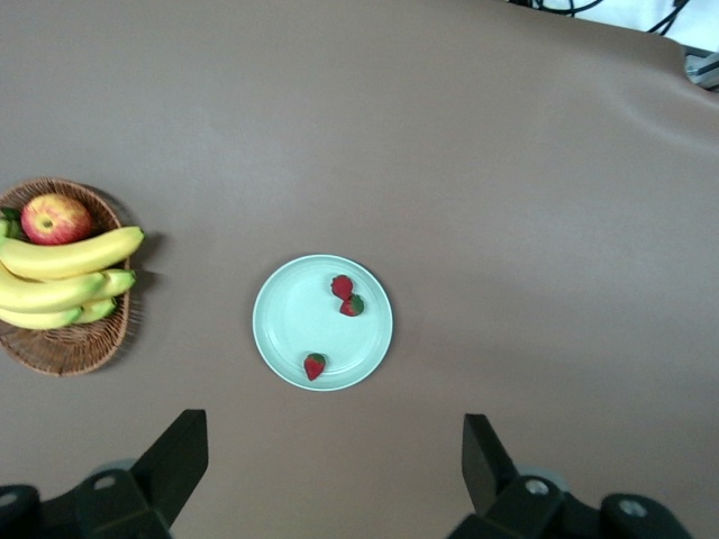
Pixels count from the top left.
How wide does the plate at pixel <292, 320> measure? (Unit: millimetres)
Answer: 202 millimetres
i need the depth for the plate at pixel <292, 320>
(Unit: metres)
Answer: 0.642 metres
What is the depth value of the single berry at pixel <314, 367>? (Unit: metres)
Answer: 0.626 metres
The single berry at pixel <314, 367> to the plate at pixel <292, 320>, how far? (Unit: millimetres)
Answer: 76 millimetres
